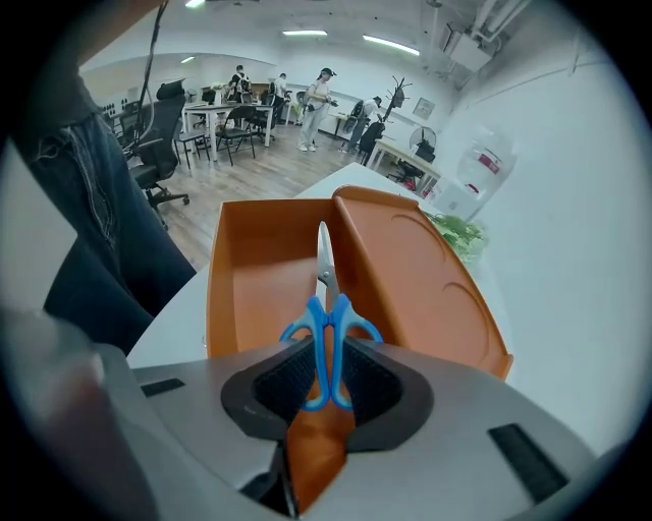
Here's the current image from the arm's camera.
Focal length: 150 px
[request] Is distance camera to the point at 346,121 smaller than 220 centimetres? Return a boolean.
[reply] false
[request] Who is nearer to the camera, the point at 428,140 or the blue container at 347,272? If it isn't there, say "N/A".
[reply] N/A
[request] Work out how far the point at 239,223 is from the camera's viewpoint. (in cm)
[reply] 15.7 centimetres
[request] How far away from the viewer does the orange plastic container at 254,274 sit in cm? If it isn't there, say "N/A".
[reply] 16.1 centimetres
